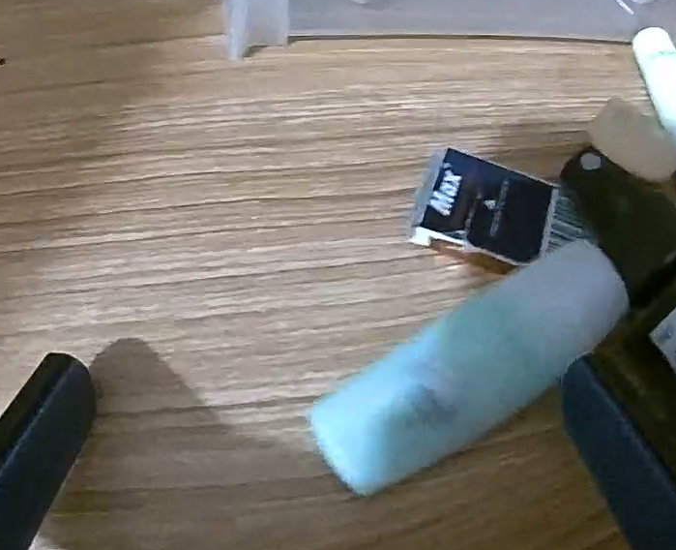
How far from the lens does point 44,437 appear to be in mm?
91

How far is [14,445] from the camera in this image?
8.1cm

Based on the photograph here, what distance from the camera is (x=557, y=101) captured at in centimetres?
16.9

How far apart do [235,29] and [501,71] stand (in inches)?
3.25

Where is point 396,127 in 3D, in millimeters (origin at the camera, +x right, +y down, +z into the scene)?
(16, -40, 159)

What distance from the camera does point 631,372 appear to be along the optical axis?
0.358ft

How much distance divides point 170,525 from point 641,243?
0.115m

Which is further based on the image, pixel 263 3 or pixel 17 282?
pixel 263 3

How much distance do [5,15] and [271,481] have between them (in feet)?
0.573

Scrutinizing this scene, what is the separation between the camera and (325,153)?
0.153 m

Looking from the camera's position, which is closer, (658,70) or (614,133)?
(614,133)

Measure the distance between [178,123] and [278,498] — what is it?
100 mm

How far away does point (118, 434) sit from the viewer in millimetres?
115

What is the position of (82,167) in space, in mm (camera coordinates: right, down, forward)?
(-67, -27, 145)

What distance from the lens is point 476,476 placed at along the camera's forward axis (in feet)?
0.387

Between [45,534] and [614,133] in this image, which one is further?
[614,133]

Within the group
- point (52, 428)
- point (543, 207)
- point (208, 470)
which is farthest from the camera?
point (543, 207)

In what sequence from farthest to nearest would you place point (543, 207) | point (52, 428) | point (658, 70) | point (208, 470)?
point (658, 70)
point (543, 207)
point (208, 470)
point (52, 428)

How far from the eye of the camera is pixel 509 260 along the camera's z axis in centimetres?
13.4

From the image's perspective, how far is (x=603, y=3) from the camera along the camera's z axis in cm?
16.6

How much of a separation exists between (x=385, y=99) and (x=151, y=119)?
66 millimetres

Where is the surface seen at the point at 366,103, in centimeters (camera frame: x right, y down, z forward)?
(0.8, -4.8, 16.2)

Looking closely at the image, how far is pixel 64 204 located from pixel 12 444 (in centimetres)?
7.6
